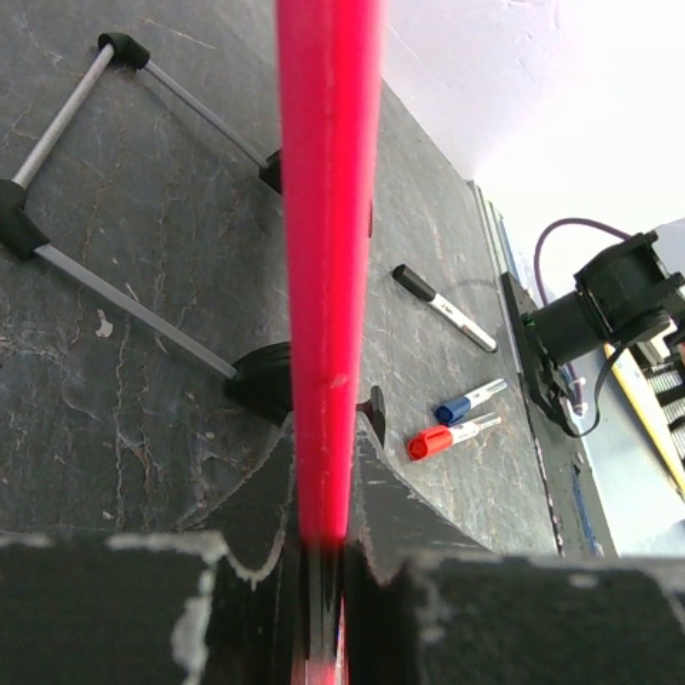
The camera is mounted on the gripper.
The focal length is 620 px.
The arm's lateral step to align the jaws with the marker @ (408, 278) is 6 cm to the right.
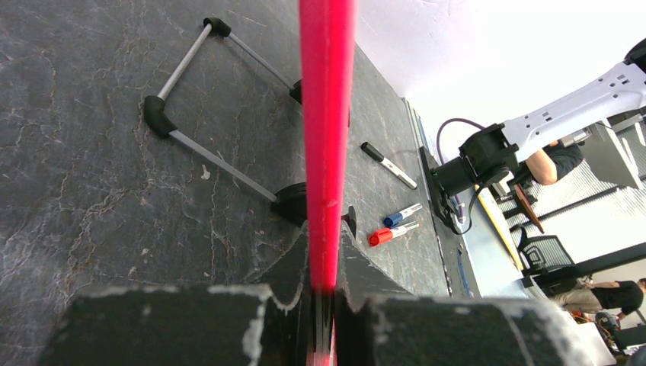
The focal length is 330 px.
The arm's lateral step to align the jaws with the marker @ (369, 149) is 6 cm to the right.
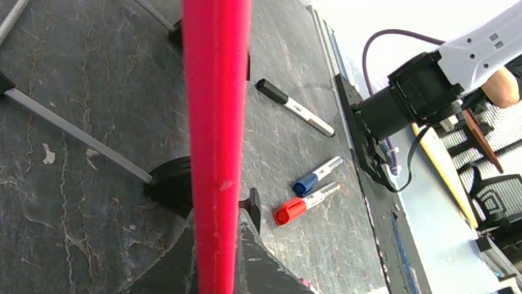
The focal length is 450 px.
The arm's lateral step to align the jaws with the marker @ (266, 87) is 4 cm to the right.
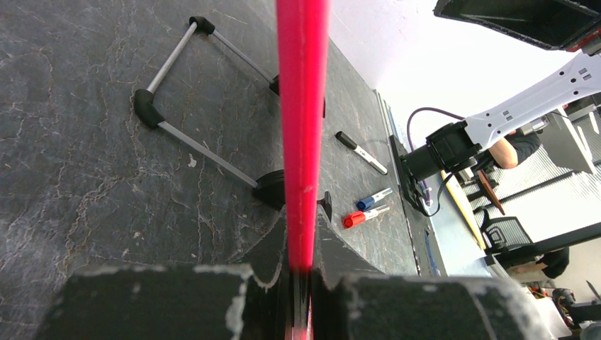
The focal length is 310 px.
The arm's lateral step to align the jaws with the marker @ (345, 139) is 6 cm to the right.
